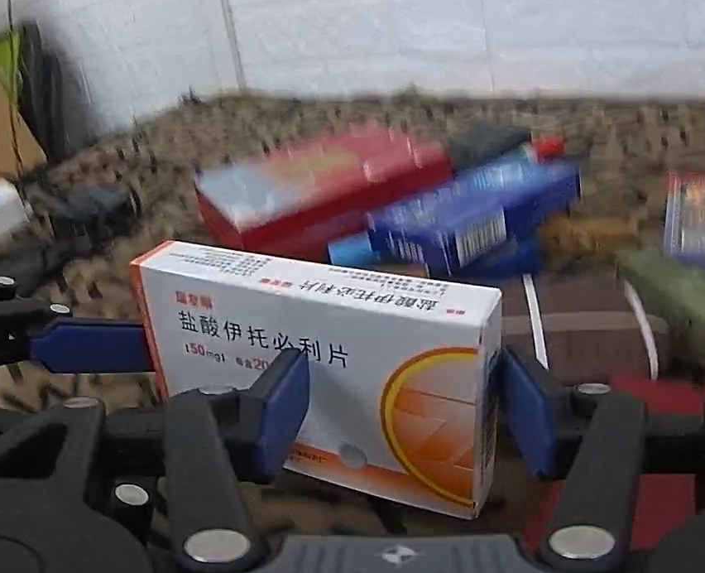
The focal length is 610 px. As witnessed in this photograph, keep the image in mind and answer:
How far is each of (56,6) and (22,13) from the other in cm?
10.3

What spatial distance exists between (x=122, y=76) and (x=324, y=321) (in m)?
0.820

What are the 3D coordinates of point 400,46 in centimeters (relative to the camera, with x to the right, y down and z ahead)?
(4.9, -25.2, 61.9)

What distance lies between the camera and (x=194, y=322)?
15.5 centimetres

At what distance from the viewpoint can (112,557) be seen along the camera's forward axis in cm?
5.6

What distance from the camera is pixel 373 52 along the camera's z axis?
63.5 cm

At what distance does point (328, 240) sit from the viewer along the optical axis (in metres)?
0.333

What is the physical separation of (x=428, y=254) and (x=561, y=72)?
1.260 ft

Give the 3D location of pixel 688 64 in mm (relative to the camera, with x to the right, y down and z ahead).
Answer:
(314, -204, 491)

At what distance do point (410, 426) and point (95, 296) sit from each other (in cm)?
28.1

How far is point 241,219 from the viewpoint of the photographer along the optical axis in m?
0.318

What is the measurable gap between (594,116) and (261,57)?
1.359 feet

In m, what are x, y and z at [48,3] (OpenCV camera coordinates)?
(-0.489, -0.426, 0.813)

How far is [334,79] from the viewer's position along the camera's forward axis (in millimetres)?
674

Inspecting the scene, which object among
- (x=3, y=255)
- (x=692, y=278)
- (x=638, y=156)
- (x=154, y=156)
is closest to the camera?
(x=692, y=278)

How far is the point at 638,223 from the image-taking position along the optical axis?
30.5 centimetres

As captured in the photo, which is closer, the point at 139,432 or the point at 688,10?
the point at 139,432

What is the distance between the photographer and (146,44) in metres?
0.768

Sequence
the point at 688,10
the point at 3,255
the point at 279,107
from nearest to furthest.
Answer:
1. the point at 3,255
2. the point at 688,10
3. the point at 279,107

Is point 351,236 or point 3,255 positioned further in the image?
point 3,255

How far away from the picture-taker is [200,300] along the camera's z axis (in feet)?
0.496

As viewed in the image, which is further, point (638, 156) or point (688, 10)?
point (688, 10)

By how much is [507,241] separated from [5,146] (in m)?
0.692
